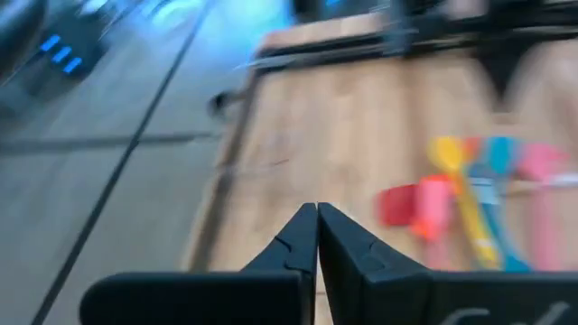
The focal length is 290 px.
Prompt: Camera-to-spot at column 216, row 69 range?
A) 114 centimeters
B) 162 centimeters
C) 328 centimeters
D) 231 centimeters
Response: D

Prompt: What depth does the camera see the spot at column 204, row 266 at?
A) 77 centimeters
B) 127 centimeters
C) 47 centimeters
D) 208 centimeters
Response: C

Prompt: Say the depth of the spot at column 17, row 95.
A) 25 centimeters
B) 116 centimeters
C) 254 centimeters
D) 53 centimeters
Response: C

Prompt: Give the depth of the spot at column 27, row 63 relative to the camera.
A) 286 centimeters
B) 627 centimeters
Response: A

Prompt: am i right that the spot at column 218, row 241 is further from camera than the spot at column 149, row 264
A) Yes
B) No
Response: B

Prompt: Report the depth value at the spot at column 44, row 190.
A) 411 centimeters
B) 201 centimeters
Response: B

